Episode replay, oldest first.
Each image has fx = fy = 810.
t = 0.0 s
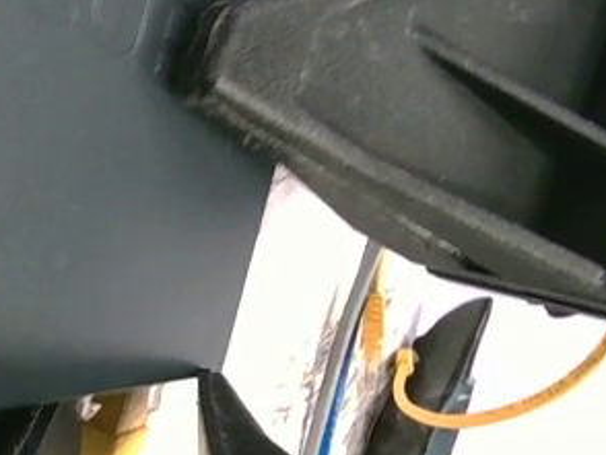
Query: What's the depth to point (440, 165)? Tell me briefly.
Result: Point (440, 165) sits 13.4cm from the camera.
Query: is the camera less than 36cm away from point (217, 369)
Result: Yes
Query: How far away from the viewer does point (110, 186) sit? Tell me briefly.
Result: Point (110, 186) is at a depth of 10.1cm.
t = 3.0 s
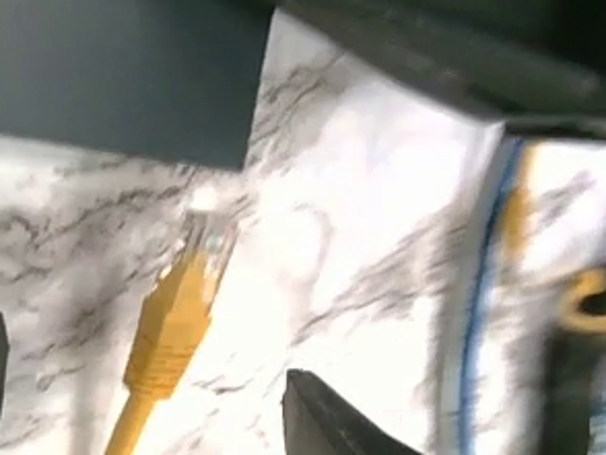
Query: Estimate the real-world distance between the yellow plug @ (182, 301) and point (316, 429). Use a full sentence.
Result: The distance of the yellow plug @ (182, 301) from point (316, 429) is about 5.7cm.
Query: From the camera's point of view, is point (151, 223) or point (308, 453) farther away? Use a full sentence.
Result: Seen from the camera, of point (308, 453) and point (151, 223) the further one is point (151, 223).
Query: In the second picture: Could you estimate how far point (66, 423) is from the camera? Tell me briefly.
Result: By my estimate, point (66, 423) is 17.6cm from the camera.
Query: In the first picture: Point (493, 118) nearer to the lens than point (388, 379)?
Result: Yes
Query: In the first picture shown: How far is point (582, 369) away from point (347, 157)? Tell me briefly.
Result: The 3D distance between point (582, 369) and point (347, 157) comes to 25.2cm.
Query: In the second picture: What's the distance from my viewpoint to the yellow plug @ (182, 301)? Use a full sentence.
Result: The distance from the camera to the yellow plug @ (182, 301) is 16.9cm.
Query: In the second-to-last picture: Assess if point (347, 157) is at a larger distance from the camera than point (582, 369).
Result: No
